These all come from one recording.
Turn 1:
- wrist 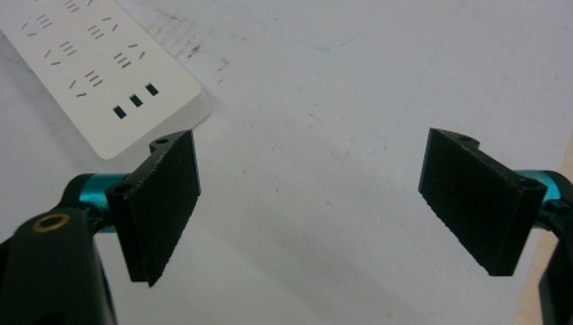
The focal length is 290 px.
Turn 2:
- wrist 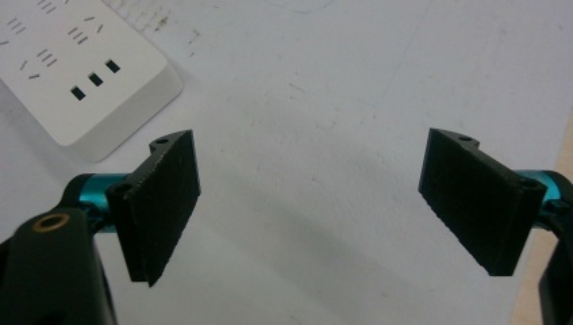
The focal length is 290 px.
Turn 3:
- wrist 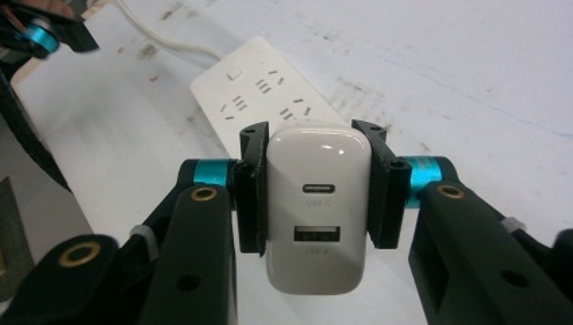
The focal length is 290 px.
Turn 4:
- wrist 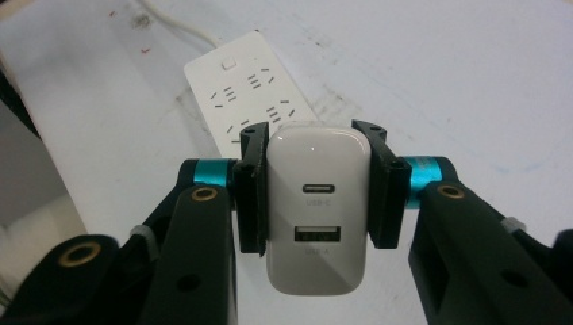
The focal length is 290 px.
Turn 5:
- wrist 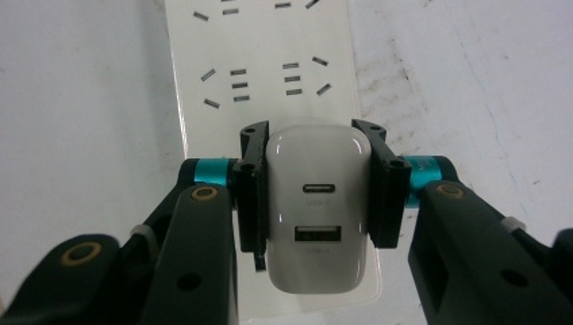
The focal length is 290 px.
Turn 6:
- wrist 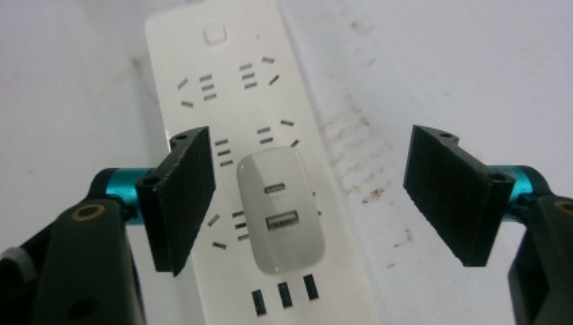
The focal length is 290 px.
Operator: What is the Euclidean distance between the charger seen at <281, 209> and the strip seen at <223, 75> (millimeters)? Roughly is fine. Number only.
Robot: 88
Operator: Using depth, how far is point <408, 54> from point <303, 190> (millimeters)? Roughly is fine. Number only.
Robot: 128
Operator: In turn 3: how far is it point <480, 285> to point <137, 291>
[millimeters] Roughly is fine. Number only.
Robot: 66
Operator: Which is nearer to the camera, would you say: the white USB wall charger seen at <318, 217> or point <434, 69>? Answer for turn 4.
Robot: white USB wall charger seen at <318, 217>
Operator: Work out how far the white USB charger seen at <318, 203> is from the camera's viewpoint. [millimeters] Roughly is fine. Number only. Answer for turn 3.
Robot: 98
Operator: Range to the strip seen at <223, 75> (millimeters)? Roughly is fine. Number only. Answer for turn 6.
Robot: 178
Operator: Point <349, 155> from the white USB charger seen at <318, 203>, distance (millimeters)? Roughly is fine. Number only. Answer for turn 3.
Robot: 19
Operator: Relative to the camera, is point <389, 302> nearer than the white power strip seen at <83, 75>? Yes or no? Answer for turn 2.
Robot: yes
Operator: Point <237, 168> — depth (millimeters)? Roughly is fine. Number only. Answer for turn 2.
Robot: 196
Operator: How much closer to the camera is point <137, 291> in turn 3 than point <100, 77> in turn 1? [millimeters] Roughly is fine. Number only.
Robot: 158
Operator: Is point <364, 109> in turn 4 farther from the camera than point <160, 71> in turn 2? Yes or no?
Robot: yes
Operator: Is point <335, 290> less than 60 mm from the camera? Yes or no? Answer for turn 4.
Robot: no
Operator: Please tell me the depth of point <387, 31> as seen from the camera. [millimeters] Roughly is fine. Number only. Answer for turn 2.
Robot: 221
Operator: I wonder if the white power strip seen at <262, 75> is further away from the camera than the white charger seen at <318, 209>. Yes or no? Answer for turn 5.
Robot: yes
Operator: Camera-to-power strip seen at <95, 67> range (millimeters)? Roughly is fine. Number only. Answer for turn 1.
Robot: 224
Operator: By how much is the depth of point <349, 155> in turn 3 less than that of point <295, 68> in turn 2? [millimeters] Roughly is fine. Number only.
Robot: 123
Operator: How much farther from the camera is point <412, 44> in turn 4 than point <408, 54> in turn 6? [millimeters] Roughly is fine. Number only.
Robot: 86
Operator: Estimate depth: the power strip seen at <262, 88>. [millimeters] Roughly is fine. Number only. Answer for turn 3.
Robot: 252
